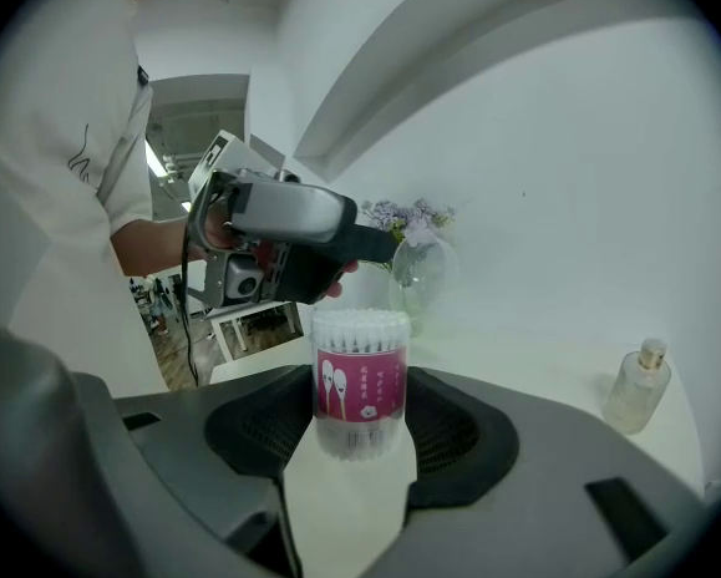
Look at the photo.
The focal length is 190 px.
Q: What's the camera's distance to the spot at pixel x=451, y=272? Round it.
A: Approx. 45 centimetres
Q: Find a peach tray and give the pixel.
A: I can't answer that: there isn't a peach tray in the photo.
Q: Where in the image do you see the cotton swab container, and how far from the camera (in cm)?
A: x=360, y=383, 8 centimetres
